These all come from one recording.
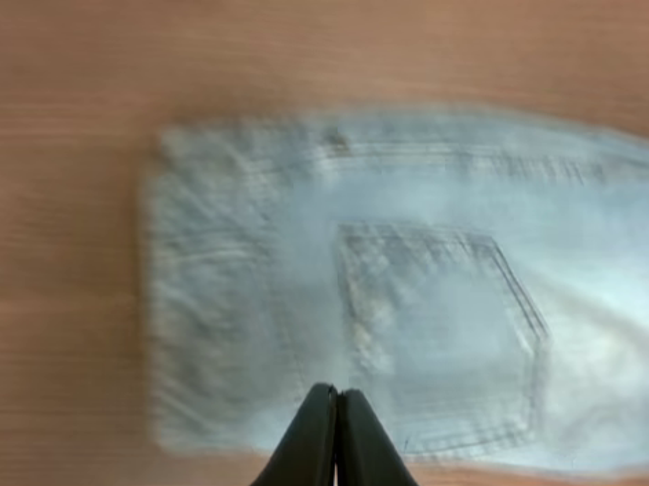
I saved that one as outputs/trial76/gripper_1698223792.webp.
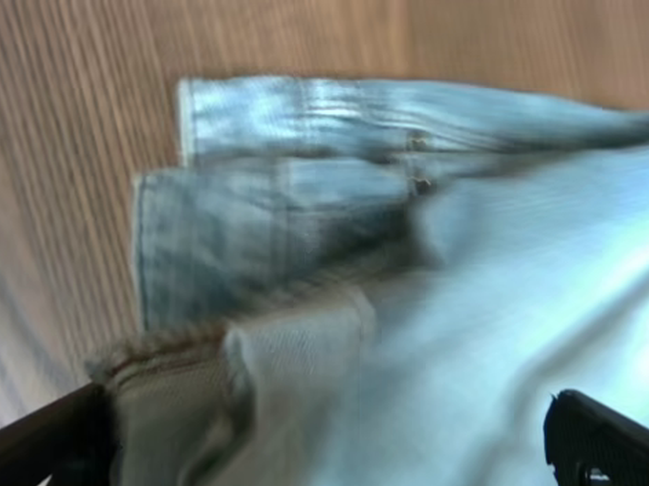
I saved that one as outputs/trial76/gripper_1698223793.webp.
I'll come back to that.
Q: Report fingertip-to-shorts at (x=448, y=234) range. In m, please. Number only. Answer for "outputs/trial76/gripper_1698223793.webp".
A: 0.11
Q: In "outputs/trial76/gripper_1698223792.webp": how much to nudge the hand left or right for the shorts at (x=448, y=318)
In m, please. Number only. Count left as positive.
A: -0.07
